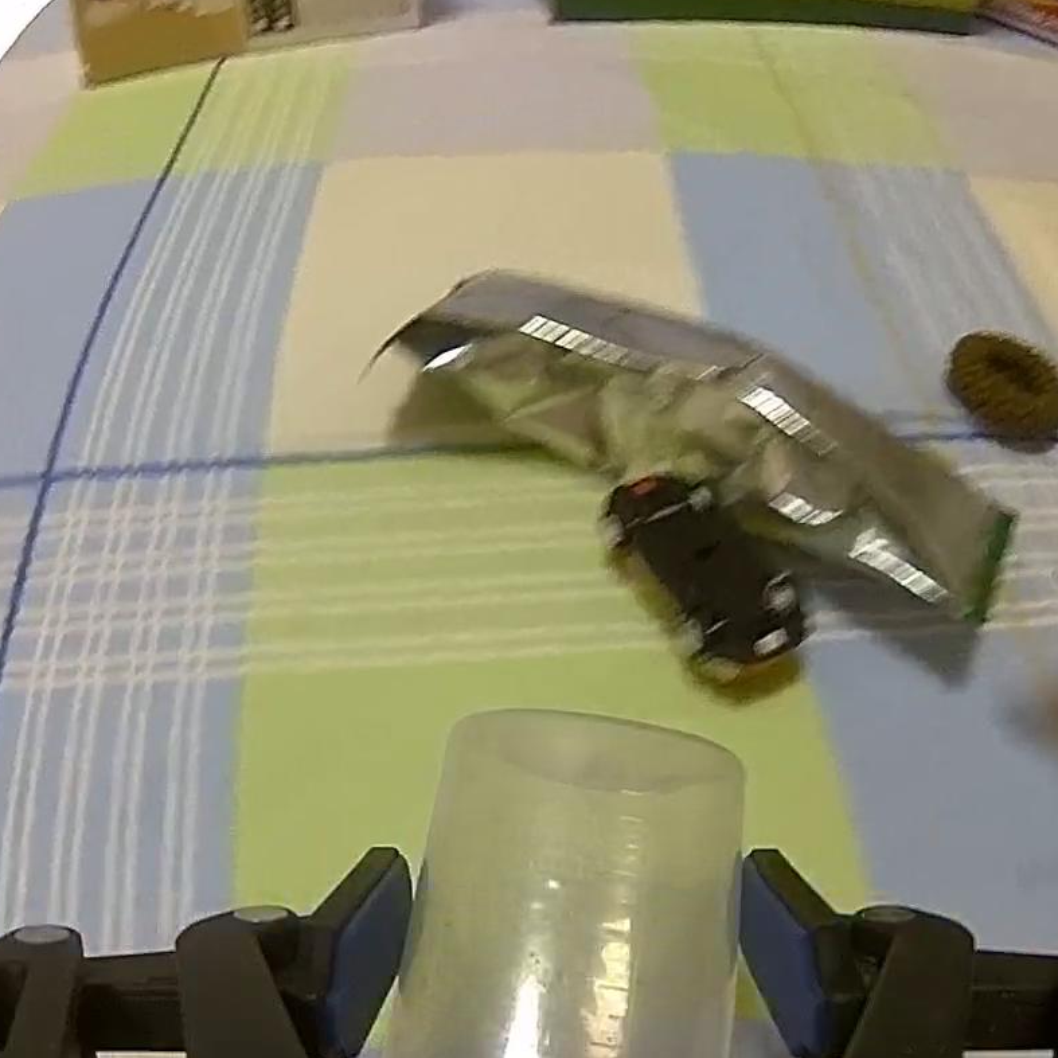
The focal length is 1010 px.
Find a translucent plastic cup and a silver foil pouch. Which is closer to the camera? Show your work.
Translucent plastic cup: at (565, 988), depth ≈ 12.9 cm
Silver foil pouch: at (624, 387), depth ≈ 25.6 cm
Comparison: 12.9 < 25.6
Closer: translucent plastic cup
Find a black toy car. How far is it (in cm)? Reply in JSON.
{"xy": [737, 605], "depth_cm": 24.7}
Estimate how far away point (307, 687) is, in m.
0.248
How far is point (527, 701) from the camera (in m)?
0.251
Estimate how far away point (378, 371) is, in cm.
31.3
